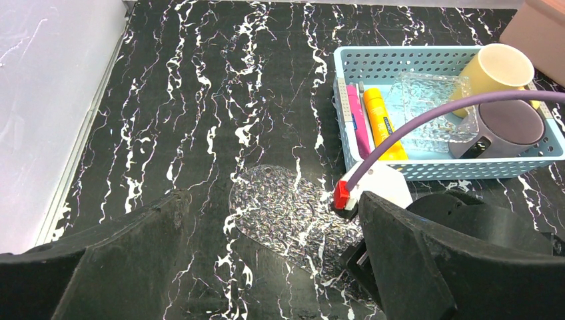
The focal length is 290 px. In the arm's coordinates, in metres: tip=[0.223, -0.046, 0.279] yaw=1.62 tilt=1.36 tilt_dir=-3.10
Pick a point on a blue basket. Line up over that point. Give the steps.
Blue basket: at (371, 65)
Where the gripper would land: (270, 269)
Offset right in the image ≈ 0.167 m
Offset up in the image ≈ 0.316 m
Image right, in the arm's axes = (cos(yaw), sin(yaw)) = (cos(1.62), sin(1.62)) = (-0.049, 0.999)
Image up, in the arm's axes = (-sin(yaw), cos(yaw)) = (-0.999, -0.049)
Move = offset right × image right + offset up × image up = 0.167 × (-0.049, 0.999) + 0.316 × (-0.999, -0.049) = (-0.324, 0.151) m
Target = tip + move = (0.223, -0.046) + (-0.324, 0.151) = (-0.101, 0.105) m
Distance to move = √((-0.324)² + 0.151²) = 0.357 m
Already lined up (within 0.02 m)? 0.357 ≥ 0.02, so no
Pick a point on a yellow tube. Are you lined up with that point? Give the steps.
Yellow tube: at (379, 119)
Where the gripper would land: (270, 269)
Offset right in the image ≈ 0.172 m
Offset up in the image ≈ 0.221 m
Image right, in the arm's axes = (cos(yaw), sin(yaw)) = (cos(1.62), sin(1.62)) = (-0.049, 0.999)
Image up, in the arm's axes = (-sin(yaw), cos(yaw)) = (-0.999, -0.049)
Move = offset right × image right + offset up × image up = 0.172 × (-0.049, 0.999) + 0.221 × (-0.999, -0.049) = (-0.229, 0.161) m
Target = tip + move = (0.223, -0.046) + (-0.229, 0.161) = (-0.006, 0.115) m
Distance to move = √((-0.229)² + 0.161²) = 0.280 m
Lined up (within 0.02 m)? 0.280 ≥ 0.02, so no
